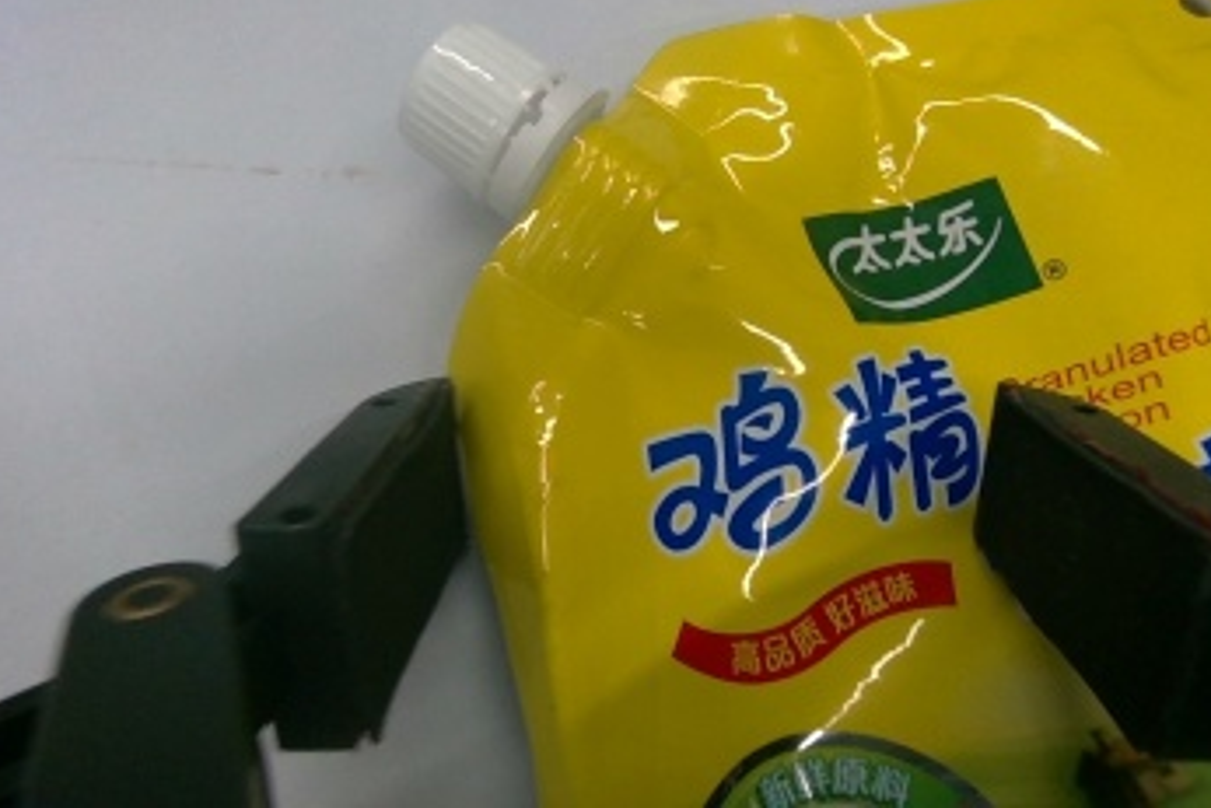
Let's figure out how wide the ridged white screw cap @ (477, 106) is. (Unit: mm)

23 mm

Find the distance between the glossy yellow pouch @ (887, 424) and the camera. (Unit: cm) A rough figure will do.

10 cm

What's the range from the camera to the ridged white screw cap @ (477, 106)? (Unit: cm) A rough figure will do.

10 cm

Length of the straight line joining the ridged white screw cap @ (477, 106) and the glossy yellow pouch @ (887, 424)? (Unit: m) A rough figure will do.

0.07 m

